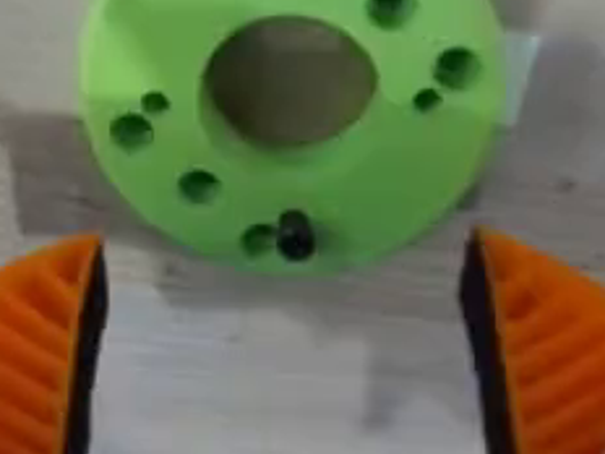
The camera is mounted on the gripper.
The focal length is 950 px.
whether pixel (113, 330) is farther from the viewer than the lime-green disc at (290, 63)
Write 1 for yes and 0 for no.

1

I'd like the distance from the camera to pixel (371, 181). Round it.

21 centimeters

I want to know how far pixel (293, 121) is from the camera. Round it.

22 centimeters

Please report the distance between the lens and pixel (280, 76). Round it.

22 centimeters

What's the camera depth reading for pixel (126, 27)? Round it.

19 centimeters

